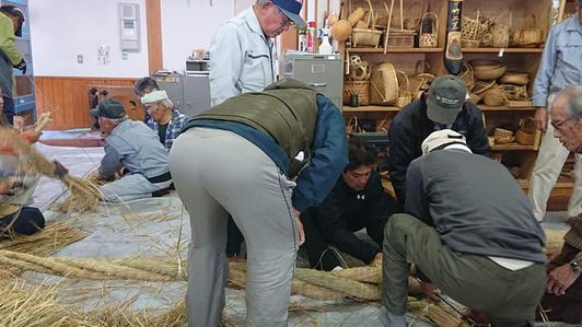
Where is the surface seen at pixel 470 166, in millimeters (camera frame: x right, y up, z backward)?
(653, -11, -1795)

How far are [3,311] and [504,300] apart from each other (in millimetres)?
1723

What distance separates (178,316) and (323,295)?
0.64 m

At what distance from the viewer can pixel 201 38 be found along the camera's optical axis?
8.68m

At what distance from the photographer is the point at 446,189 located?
1.80 metres

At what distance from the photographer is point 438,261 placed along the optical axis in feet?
5.88

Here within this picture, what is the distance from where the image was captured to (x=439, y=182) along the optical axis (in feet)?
6.02

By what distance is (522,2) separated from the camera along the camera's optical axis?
13.9 ft

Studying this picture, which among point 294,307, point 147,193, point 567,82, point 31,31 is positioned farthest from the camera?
point 31,31

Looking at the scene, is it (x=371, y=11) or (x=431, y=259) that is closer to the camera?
(x=431, y=259)

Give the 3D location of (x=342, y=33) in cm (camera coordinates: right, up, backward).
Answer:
(41, 101, -384)

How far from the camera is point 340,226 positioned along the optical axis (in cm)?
268

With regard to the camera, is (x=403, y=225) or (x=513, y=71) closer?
(x=403, y=225)

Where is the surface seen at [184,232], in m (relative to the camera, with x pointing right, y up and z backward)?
(-0.70, -0.45, -3.27)

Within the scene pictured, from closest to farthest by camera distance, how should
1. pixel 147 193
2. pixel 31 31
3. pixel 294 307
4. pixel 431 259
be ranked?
pixel 431 259 → pixel 294 307 → pixel 147 193 → pixel 31 31

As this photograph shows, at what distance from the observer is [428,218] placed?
204 centimetres

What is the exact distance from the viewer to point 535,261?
5.55 ft

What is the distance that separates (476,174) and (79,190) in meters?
2.86

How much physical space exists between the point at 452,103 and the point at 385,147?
5.00 ft

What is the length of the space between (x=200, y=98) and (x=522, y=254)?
487cm

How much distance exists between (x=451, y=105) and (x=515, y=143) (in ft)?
6.60

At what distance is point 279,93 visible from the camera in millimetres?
1879

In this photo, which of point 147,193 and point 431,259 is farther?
point 147,193
